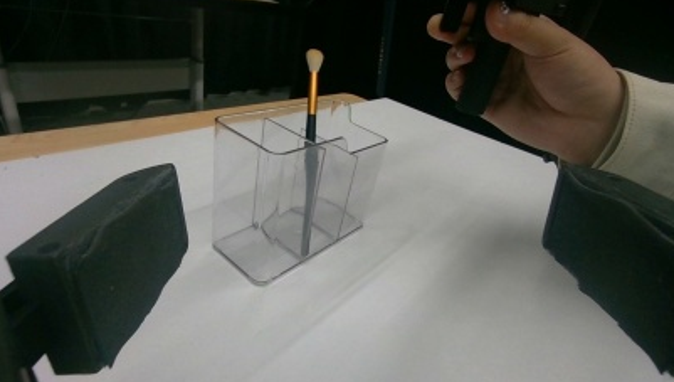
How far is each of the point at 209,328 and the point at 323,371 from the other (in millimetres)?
72

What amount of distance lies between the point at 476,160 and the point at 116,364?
513 millimetres

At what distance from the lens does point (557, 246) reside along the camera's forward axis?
3.23 inches

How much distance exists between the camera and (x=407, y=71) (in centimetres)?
121.9

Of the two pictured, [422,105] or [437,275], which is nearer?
[437,275]

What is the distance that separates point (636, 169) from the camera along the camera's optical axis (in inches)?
10.36

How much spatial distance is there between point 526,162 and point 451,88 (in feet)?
1.210

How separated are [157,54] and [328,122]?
6.522ft

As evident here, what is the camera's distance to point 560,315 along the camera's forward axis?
0.283 m

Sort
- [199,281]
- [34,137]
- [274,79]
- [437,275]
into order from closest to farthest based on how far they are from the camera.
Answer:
[199,281], [437,275], [34,137], [274,79]

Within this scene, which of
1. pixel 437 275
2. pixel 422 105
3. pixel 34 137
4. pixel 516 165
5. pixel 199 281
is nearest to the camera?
pixel 199 281

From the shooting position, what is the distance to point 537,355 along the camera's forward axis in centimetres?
24.3

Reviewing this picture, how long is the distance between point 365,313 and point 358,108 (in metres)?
0.497

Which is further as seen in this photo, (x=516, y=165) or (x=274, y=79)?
(x=274, y=79)

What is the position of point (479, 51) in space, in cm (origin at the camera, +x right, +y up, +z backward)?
(10.7, 10.4, -27.0)

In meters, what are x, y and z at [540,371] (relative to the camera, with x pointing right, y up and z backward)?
(0.131, -0.116, -0.233)

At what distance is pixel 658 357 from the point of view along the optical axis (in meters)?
0.061

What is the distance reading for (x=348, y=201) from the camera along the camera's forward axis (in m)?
0.294

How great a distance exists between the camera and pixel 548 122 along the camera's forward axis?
0.935ft

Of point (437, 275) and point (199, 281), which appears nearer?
point (199, 281)

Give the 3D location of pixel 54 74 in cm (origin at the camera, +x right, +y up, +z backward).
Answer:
(-112.7, 46.3, -145.2)

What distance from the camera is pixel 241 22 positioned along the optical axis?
7.854 ft

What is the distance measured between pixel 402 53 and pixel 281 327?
1163 mm
